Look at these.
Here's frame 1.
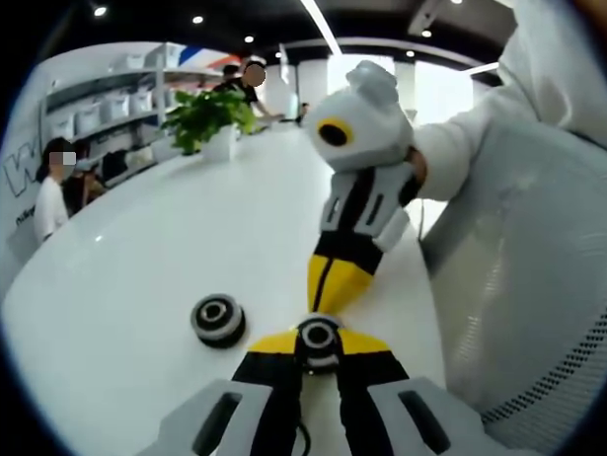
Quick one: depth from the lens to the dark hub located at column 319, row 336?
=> 0.118 m.
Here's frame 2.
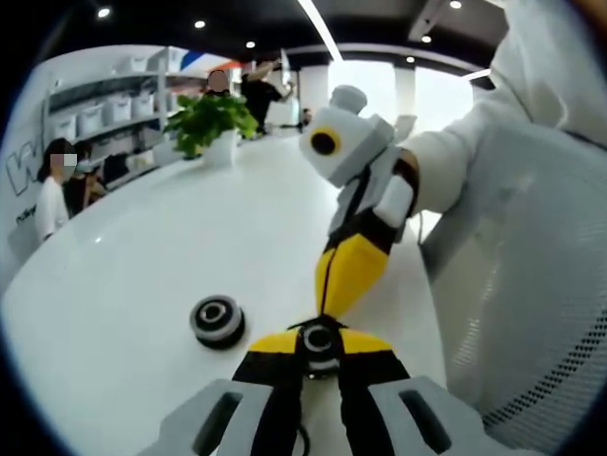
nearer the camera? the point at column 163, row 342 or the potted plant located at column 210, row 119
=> The point at column 163, row 342.
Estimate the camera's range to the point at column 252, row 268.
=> 0.208 m.
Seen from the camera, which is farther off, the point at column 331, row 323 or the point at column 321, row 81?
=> The point at column 321, row 81.
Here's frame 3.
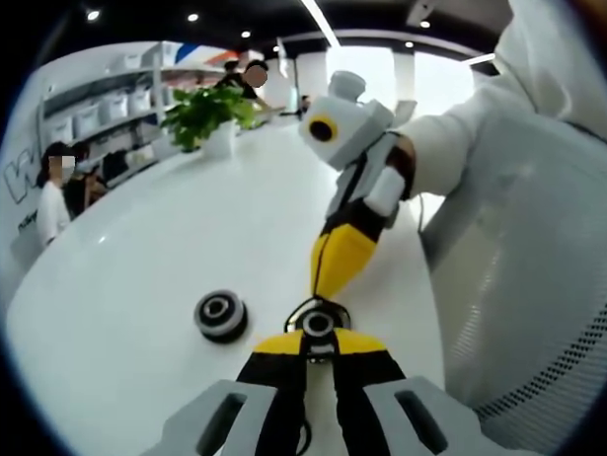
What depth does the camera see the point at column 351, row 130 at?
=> 0.156 m.
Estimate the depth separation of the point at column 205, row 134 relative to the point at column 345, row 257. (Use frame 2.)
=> 0.501 m.
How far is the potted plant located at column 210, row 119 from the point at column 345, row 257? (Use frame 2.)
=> 0.699 m.
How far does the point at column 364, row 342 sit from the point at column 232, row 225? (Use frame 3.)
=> 0.237 m.
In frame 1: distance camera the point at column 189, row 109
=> 0.559 m.
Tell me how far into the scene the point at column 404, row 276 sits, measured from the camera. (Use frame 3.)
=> 0.176 m.
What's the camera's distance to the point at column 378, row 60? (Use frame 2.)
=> 3.488 m.
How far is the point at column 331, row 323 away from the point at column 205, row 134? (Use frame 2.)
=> 0.717 m.
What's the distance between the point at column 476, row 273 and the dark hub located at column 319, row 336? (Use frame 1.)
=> 0.156 m.
